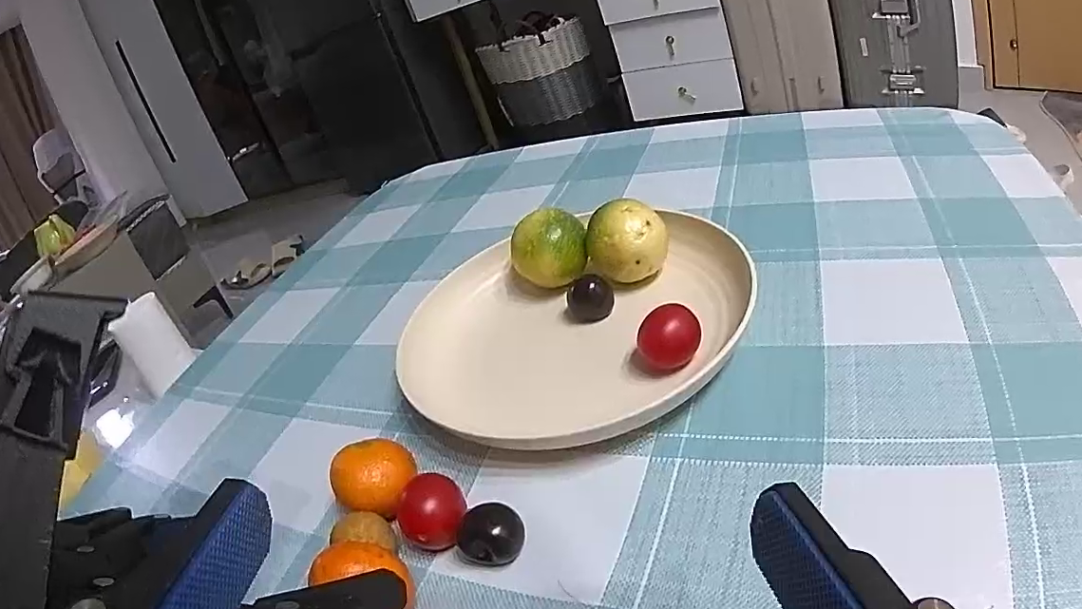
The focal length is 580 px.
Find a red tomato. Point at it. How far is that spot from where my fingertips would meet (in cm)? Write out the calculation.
Where the fingertips would meet: pixel (515, 490), depth ≈ 12.9 cm
Red tomato: pixel (671, 330), depth ≈ 24.3 cm
Ahead = object depth − fingertip depth = 24.3 − 12.9 = 11.4 cm
Right of the fingertips ≈ 6.7 cm
Down from the fingertips ≈ -3.6 cm
Total distance = √(ahead² + right² + down²) = √(11.4² + 6.7² + (-3.6)²) = 13.7 cm
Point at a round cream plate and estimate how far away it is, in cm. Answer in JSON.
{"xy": [491, 360], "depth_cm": 29.9}
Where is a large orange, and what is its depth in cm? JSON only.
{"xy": [338, 561], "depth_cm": 18.2}
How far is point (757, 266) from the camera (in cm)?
29.7
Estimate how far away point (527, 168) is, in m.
0.523
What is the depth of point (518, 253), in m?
0.326
